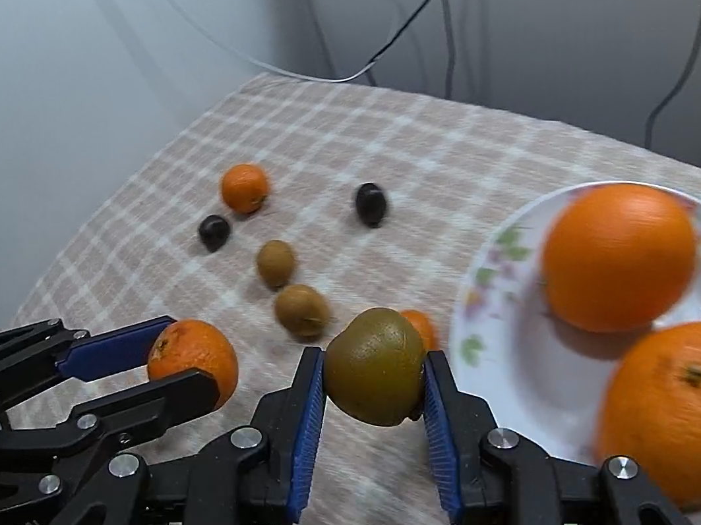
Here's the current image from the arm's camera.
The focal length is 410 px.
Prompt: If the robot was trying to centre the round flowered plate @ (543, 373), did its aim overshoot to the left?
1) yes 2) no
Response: 1

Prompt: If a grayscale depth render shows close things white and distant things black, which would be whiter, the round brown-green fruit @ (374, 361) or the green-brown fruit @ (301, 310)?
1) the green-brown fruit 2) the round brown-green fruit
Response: 2

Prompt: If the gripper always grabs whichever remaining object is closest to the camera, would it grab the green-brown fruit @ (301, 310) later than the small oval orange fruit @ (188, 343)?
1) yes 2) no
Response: 1

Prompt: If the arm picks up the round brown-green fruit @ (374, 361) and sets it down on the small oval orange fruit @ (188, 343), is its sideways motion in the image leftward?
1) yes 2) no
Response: 1

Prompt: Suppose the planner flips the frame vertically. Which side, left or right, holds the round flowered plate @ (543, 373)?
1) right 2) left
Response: 1

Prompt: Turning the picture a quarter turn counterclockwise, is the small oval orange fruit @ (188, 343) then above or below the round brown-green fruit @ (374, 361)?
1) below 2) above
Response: 1

